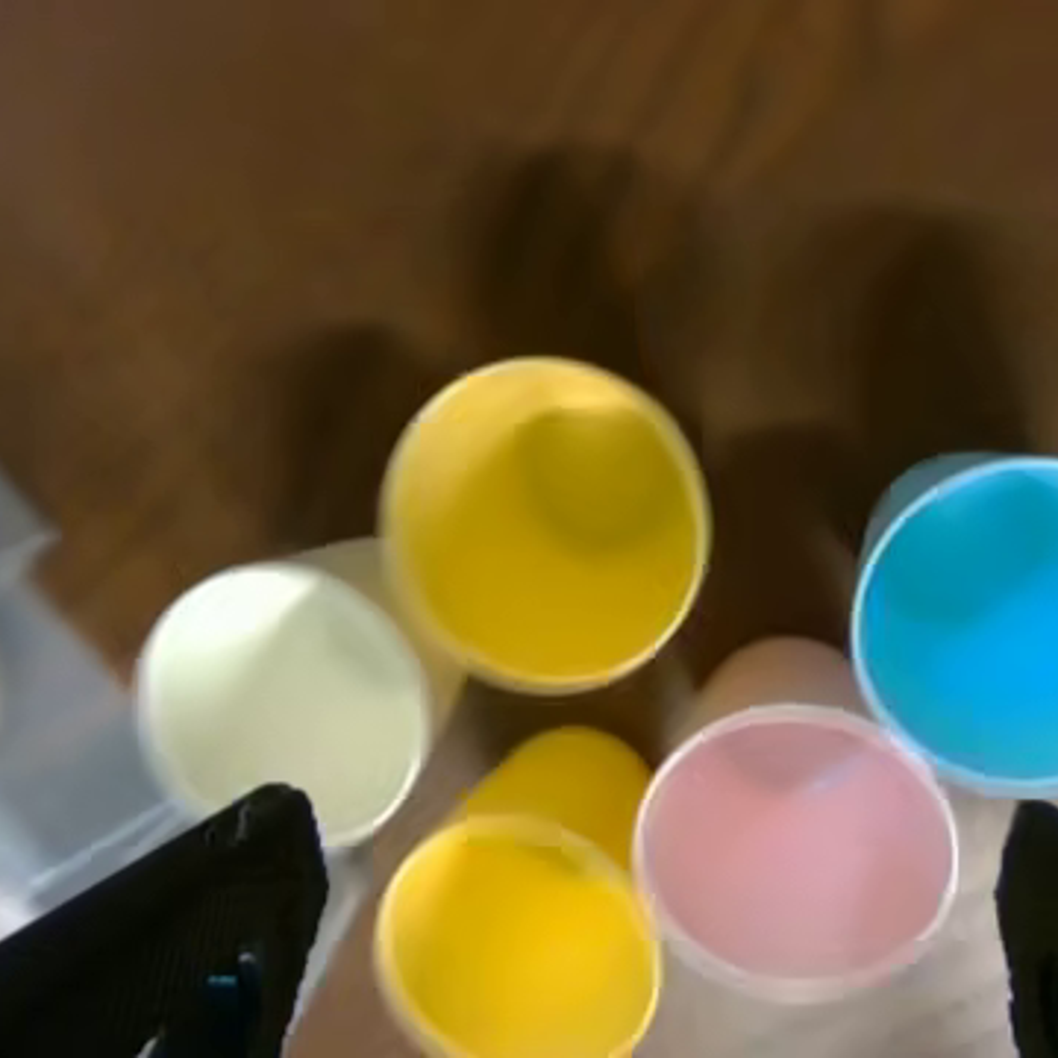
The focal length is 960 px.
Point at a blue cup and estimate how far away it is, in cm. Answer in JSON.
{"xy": [1030, 603], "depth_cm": 27.9}
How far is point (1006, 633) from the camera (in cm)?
28.1
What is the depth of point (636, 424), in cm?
29.6
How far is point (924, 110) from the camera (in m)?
0.267
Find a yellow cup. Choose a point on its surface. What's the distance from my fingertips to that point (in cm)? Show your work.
Where the fingertips would meet: pixel (644, 875), depth ~ 9.5 cm
Yellow cup: pixel (515, 930), depth ~ 28.9 cm
Ahead = object depth - fingertip depth = 28.9 - 9.5 = 19.4 cm
Right of the fingertips ~ -4.0 cm
Down from the fingertips ~ 8.8 cm
Distance = sqrt(ahead**2 + right**2 + down**2) = sqrt(19.4**2 + (-4.0)**2 + 8.8**2) = 21.7 cm
